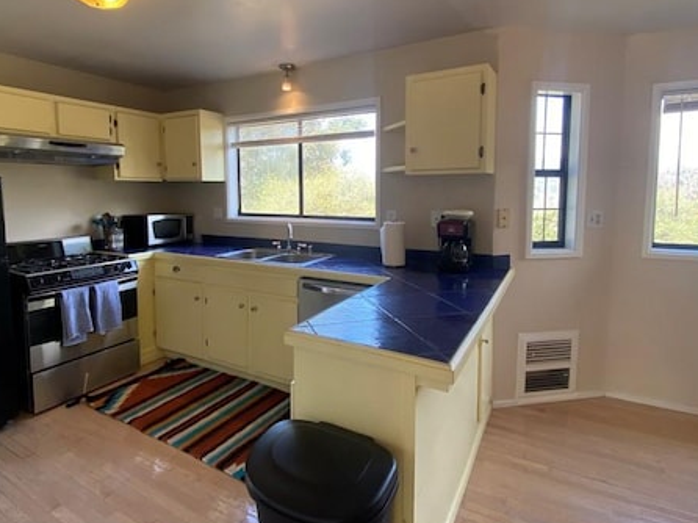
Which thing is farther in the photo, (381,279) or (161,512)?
(381,279)

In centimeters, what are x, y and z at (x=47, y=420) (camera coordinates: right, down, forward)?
(-188, 97, 249)

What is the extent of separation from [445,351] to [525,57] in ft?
7.06

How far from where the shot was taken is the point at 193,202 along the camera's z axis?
12.7 feet

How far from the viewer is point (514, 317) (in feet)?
9.33

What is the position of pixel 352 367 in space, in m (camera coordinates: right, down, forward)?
(0.01, 0.33, 1.37)

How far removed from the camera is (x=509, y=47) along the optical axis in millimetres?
2500

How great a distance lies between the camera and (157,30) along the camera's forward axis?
2.30 metres

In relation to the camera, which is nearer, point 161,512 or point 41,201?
point 161,512

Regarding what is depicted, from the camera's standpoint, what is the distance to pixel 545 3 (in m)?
2.14

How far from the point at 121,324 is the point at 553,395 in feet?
10.0

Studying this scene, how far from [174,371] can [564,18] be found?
3.57m

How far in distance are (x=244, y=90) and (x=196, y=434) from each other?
2705 mm

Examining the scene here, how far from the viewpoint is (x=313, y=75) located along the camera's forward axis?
3074mm

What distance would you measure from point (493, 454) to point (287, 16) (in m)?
2.69

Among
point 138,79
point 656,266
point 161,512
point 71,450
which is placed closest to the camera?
point 161,512

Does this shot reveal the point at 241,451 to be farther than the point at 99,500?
Yes

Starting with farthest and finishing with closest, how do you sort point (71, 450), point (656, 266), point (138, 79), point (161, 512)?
point (138, 79)
point (656, 266)
point (71, 450)
point (161, 512)

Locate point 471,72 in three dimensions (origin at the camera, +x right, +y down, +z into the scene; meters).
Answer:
(0.70, -1.10, 2.31)

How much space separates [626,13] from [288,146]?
2406 millimetres

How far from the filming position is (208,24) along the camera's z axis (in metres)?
2.24

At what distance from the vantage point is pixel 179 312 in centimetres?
319

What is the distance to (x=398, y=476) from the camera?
1.31 m
